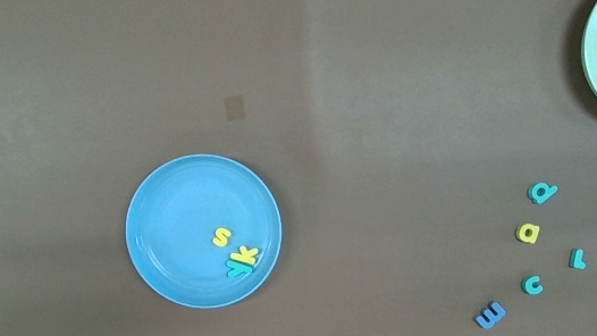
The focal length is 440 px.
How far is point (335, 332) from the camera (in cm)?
59.8
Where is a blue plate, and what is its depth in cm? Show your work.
Pixel: (199, 194)
Edge pixels: (126, 231), (280, 231)
Apparent size = 280 - 126 = 154 px
True size ≈ 19.5 cm
Distance from the camera = focal length × true size / apparent size = 440 × 19.5 / 154 = 55.7 cm
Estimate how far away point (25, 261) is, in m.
0.58
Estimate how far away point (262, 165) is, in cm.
56.9
